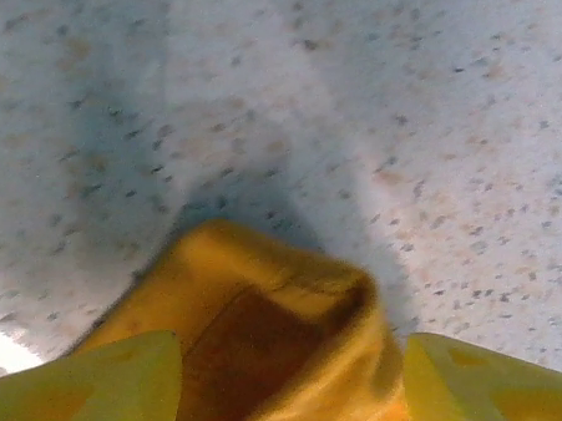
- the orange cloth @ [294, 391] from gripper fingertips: 0.3 inches
